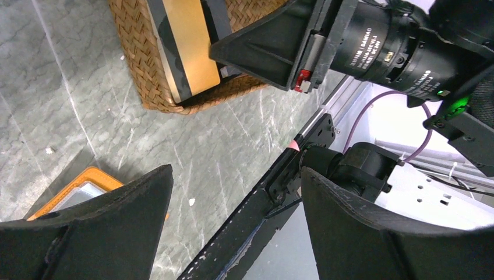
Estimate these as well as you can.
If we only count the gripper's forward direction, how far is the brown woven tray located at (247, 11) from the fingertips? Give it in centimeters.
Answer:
Looks like 23.4 cm.
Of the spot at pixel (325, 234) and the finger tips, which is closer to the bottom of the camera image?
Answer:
The spot at pixel (325, 234) is nearer the bottom of the camera image than the finger tips.
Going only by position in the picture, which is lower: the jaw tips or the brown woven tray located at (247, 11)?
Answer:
In the picture, the jaw tips appear lower than the brown woven tray located at (247, 11).
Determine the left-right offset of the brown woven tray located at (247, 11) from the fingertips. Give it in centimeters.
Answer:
It comes to 0.6 cm to the right.
